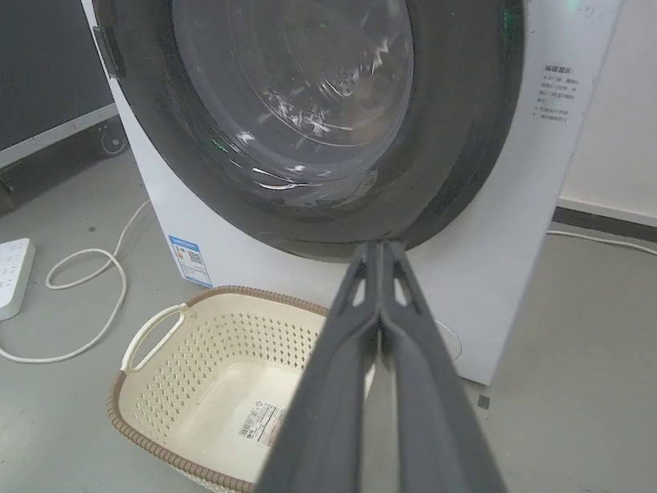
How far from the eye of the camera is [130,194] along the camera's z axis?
1.17m

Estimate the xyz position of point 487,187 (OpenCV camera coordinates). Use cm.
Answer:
(16.6, -6.2, 39.5)

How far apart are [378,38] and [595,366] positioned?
0.63 m

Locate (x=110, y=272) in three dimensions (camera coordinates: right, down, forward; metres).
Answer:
(-0.477, 0.056, 0.908)

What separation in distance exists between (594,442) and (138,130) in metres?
0.82

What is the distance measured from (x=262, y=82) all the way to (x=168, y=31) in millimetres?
121

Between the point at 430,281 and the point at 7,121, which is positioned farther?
the point at 7,121

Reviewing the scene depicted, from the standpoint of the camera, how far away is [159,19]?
0.47m

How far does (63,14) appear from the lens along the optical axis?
1.05 metres

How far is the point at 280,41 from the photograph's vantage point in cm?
46.0

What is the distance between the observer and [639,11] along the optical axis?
625 millimetres

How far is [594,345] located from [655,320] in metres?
0.15

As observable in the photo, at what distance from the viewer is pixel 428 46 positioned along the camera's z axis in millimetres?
319

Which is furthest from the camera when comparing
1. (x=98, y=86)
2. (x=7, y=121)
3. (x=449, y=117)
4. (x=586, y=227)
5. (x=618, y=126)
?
(x=98, y=86)

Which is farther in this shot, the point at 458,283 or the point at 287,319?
the point at 287,319

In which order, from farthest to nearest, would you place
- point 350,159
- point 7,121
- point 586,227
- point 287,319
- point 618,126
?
point 7,121 → point 586,227 → point 618,126 → point 287,319 → point 350,159

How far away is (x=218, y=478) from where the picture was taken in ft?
1.35

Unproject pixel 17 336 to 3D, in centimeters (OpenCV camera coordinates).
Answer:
(-58.2, 16.9, 78.3)

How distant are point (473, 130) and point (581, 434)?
19.93 inches

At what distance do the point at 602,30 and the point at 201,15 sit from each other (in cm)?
43.3

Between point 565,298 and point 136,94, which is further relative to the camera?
point 565,298

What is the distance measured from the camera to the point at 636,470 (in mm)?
500

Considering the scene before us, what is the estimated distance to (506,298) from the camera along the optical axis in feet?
1.54
